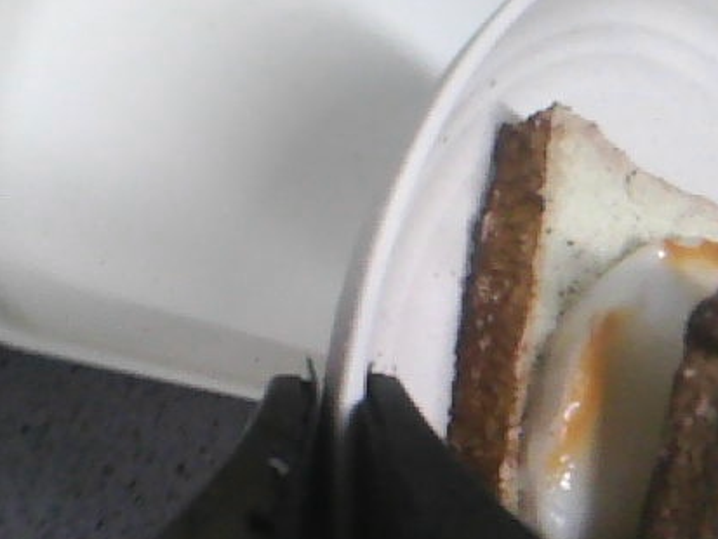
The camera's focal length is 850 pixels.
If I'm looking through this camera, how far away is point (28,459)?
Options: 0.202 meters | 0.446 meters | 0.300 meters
0.202 meters
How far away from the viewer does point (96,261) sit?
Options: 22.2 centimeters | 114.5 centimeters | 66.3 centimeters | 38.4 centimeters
22.2 centimeters
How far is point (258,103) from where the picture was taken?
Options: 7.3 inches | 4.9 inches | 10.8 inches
10.8 inches
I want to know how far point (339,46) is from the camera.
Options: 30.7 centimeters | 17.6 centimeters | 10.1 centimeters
30.7 centimeters
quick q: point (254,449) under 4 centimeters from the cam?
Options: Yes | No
No
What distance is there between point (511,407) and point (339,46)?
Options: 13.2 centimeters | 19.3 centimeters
19.3 centimeters
